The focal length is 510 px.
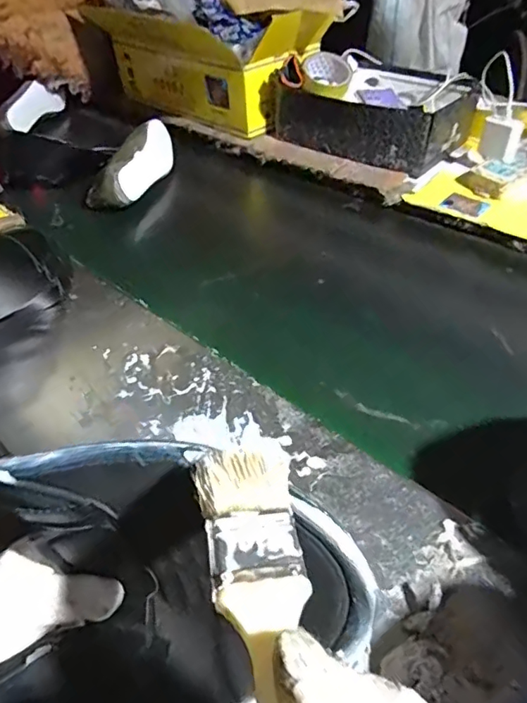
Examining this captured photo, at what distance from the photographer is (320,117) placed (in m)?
0.91

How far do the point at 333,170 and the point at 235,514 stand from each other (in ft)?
2.64

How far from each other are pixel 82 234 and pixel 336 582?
73.4 cm

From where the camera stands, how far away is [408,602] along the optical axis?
36.4 cm

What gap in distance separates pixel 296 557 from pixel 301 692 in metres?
0.05

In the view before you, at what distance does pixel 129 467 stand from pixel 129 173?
2.379 feet

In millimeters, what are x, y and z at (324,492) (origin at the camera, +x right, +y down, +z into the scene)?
(52, 121, 432)

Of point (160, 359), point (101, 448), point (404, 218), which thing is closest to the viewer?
point (101, 448)

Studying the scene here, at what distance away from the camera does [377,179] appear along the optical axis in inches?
34.12

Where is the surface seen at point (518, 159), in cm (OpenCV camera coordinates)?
(41.3, -31.1, 81.9)

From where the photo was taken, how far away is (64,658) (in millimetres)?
291

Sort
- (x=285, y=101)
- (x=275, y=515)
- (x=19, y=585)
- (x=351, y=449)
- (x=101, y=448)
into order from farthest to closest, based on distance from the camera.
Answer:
(x=285, y=101) > (x=351, y=449) > (x=19, y=585) > (x=101, y=448) > (x=275, y=515)

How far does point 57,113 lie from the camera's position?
1.18 m

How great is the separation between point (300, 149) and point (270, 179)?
83mm

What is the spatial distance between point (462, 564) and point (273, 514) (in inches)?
10.04

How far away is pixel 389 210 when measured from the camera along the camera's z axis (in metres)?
0.82

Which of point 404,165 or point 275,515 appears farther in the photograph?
point 404,165

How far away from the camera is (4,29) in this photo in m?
1.02

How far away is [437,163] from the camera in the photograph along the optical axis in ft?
2.92

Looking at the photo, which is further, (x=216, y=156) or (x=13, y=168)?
(x=216, y=156)

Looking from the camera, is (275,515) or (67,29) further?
(67,29)

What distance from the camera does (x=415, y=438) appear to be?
1.646 ft

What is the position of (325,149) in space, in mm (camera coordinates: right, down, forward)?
(115, -372, 932)
